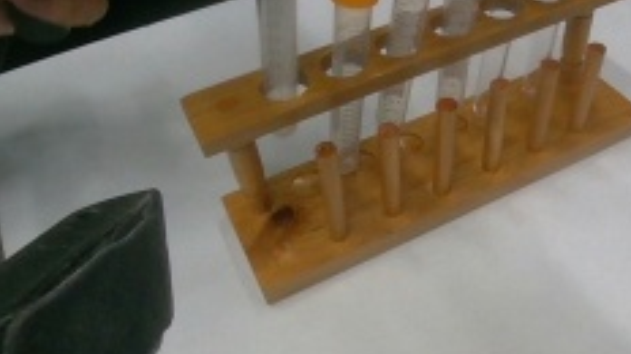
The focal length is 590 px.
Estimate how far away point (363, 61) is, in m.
0.27
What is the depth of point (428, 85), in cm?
39.5
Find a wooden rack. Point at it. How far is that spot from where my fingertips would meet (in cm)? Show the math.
Where the fingertips would meet: at (442, 213), depth ≈ 11.2 cm
Wooden rack: at (319, 219), depth ≈ 30.4 cm
Ahead = object depth - fingertip depth = 30.4 - 11.2 = 19.2 cm
Right of the fingertips ≈ -4.8 cm
Down from the fingertips ≈ 1.4 cm
Straight-line distance = √(ahead² + right² + down²) = √(19.2² + (-4.8)² + 1.4²) = 19.8 cm
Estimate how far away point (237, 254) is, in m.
0.31
